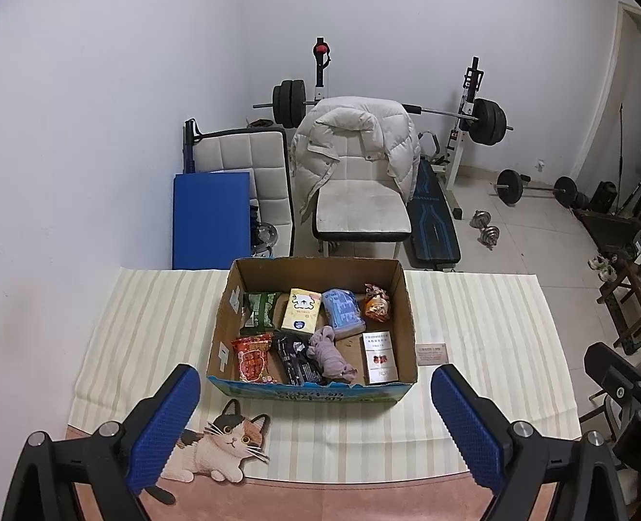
the blue mat seen at (211, 219) vs the red snack bag seen at (254, 357) depth delta	50.9 cm
the white jacket seen at (401, 139) vs the yellow packet seen at (302, 310) farther	the white jacket
depth of the open cardboard box seen at (401, 291)	55.0 cm
foreground pick, the point at (319, 174) vs the blue packet seen at (343, 307)	the blue packet seen at (343, 307)
which nearer the point at (250, 64) vs the crumpled mauve cloth seen at (330, 359)	the crumpled mauve cloth seen at (330, 359)
the white-red carton seen at (380, 356) depth from viewpoint	53.5 cm
